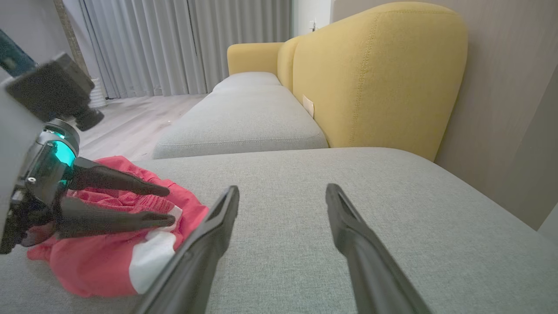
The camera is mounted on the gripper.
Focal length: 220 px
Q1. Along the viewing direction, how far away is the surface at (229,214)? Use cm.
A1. 9.2 cm

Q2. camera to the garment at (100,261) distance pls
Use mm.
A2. 155 mm

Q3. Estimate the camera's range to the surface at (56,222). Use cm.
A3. 14.9 cm

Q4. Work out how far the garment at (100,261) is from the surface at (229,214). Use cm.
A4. 13.8 cm

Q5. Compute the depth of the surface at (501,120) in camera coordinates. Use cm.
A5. 46.9 cm

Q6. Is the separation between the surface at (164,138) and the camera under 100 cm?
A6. yes

